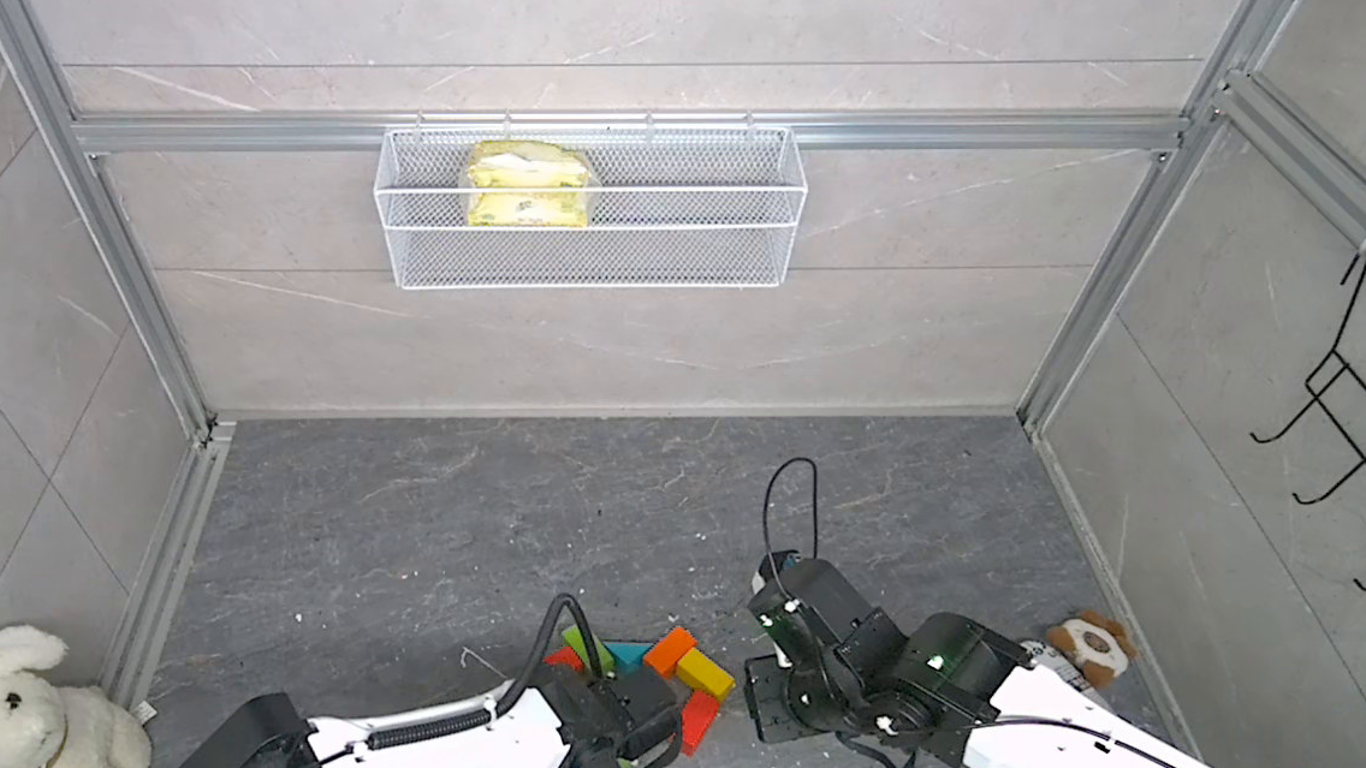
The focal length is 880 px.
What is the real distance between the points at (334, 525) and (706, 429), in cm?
51.8
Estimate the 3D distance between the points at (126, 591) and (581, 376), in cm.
65.1
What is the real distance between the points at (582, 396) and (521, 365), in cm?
10.3
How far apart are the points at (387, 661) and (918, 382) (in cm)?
81.1
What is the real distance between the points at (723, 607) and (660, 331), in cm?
37.7
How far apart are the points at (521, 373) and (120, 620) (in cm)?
60.1
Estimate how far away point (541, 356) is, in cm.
119.7
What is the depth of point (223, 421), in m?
1.264
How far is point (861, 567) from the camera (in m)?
1.076
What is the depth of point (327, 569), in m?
1.074
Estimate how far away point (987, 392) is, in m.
1.252
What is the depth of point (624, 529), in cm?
111.4
